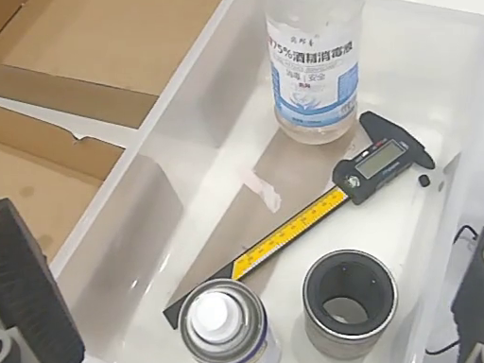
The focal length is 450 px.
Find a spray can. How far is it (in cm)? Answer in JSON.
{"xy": [224, 319], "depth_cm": 20.7}
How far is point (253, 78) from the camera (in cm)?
41.0
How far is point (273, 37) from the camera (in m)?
0.287
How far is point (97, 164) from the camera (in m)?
0.368
